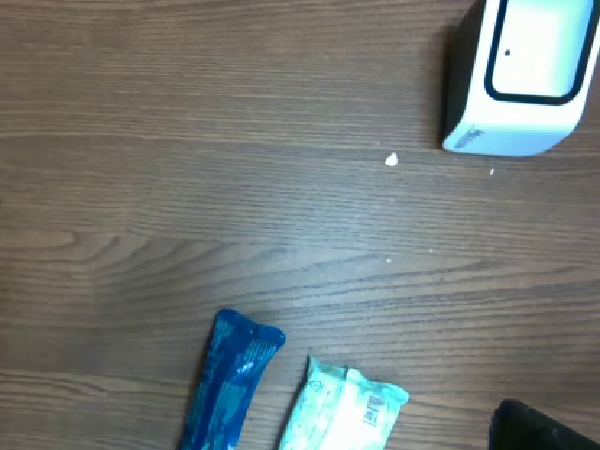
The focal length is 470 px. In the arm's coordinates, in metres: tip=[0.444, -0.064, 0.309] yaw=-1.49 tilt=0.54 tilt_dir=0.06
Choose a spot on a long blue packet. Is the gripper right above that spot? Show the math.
Long blue packet: pixel (243, 346)
Where the gripper would land: (228, 331)
Gap right in the picture ≈ 0.011 m
Gap up in the picture ≈ -0.010 m
Picture right, in the arm's axes = (cos(yaw), sin(yaw)) = (cos(-1.49), sin(-1.49)) = (0.081, -0.997)
Picture up, in the arm's axes = (-sin(yaw), cos(yaw)) = (0.997, 0.081)
Move = gap right × picture right + gap up × picture up = 0.011 × (0.081, -0.997) + (-0.010) × (0.997, 0.081) = (-0.009, -0.012) m
Goal = tip + move = (0.444, -0.064) + (-0.009, -0.012) = (0.435, -0.076) m
Distance to move = √((-0.009)² + (-0.012)²) = 0.015 m
Lined up (within 0.02 m)? 0.015 < 0.02, so yes
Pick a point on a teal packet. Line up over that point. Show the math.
Teal packet: pixel (346, 410)
Where the gripper would land: (228, 331)
Gap right in the picture ≈ 0.093 m
Gap up in the picture ≈ -0.060 m
Picture right, in the arm's axes = (cos(yaw), sin(yaw)) = (cos(-1.49), sin(-1.49)) = (0.081, -0.997)
Picture up, in the arm's axes = (-sin(yaw), cos(yaw)) = (0.997, 0.081)
Move = gap right × picture right + gap up × picture up = 0.093 × (0.081, -0.997) + (-0.060) × (0.997, 0.081) = (-0.052, -0.098) m
Goal = tip + move = (0.444, -0.064) + (-0.052, -0.098) = (0.392, -0.162) m
Distance to move = √((-0.052)² + (-0.098)²) = 0.111 m
Lined up before the move (within 0.02 m)? 0.111 ≥ 0.02, so no
